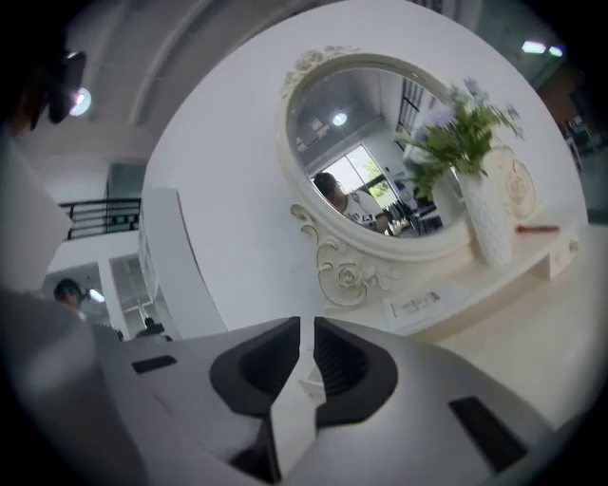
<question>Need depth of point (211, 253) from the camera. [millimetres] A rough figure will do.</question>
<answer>Somewhere near 666 millimeters.</answer>
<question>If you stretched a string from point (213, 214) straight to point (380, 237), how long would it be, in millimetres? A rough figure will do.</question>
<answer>Roughly 695 millimeters in a straight line.</answer>
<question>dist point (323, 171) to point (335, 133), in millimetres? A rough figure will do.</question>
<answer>Best guess: 121 millimeters.</answer>
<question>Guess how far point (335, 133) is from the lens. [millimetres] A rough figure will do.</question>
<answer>Close to 333 millimeters.</answer>
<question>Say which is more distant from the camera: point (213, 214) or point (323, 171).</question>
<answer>It's point (213, 214).</answer>
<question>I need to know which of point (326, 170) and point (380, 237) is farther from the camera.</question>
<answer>I think point (326, 170).</answer>
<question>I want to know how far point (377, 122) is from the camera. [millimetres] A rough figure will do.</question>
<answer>Depth: 284 millimeters.</answer>
